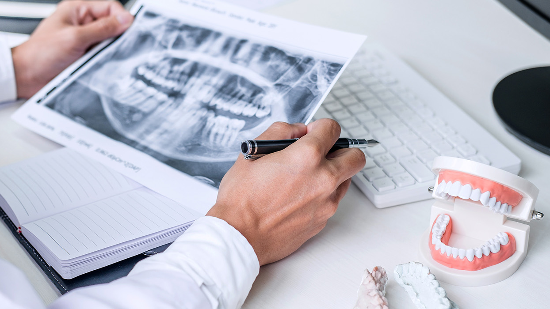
Report the depth value at the black pen at <280, 145>. Give it in cm. No need to be exact. Return JSON.
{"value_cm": 66}

